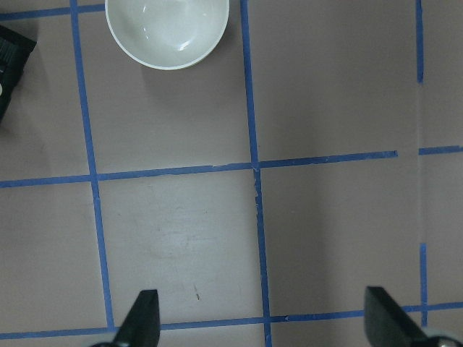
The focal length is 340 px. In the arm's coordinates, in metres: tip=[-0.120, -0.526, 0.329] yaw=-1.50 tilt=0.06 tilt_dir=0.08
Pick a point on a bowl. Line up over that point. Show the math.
Bowl: pixel (171, 30)
Going straight down, the gripper lands at: (244, 200)
Offset right in the picture ≈ -0.098 m
Offset up in the picture ≈ 0.245 m
Picture right, in the arm's axes = (cos(yaw), sin(yaw)) = (cos(-1.50), sin(-1.50)) = (0.071, -0.997)
Picture up, in the arm's axes = (-sin(yaw), cos(yaw)) = (0.997, 0.071)
Move = offset right · picture right + offset up · picture up = -0.098 · (0.071, -0.997) + 0.245 · (0.997, 0.071) = (0.237, 0.115) m
New position = tip + move = (-0.120, -0.526) + (0.237, 0.115) = (0.117, -0.411) m
Length of the move = √(0.237² + 0.115²) = 0.263 m
Lined up already (within 0.02 m)? 0.263 ≥ 0.02, so no
